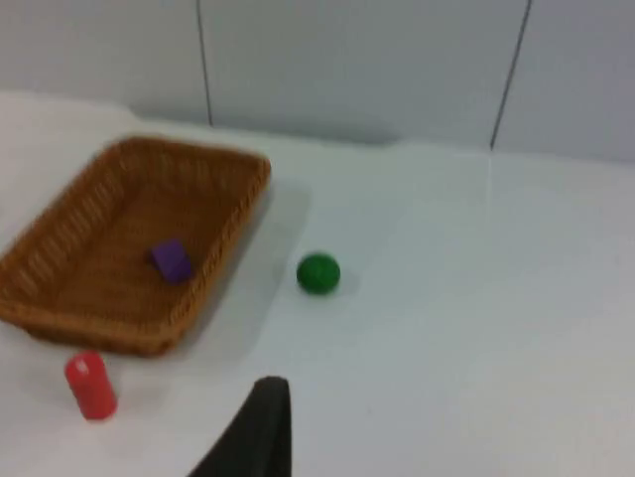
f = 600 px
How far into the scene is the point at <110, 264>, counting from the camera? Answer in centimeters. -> ~63.8 centimeters
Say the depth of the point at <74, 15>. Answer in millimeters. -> ~820 millimeters
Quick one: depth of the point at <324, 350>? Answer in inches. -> ~22.0 inches
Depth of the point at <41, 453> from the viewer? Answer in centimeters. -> ~47.6 centimeters
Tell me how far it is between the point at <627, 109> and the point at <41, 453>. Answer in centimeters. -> ~74.5 centimeters
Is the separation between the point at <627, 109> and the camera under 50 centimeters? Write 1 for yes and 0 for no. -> 0
